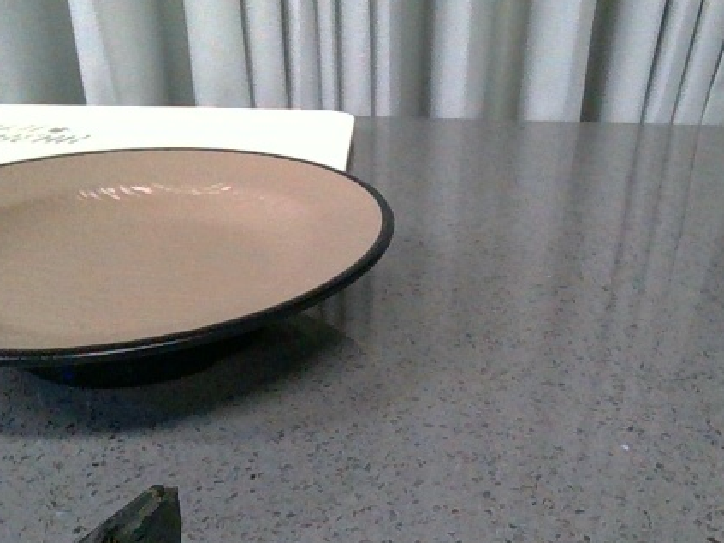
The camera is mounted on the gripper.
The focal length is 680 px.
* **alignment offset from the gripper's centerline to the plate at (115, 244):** 14 cm to the left, 5 cm down.
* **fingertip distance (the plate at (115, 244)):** 27 cm.
